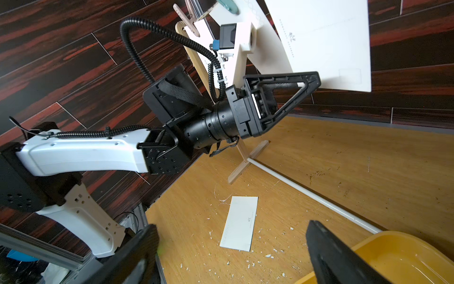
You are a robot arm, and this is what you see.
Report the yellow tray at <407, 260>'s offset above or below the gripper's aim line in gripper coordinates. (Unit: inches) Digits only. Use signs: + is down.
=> +7.9
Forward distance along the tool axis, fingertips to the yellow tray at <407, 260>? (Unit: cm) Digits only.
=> 9.4
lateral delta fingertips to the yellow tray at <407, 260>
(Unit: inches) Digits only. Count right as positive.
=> +11.7
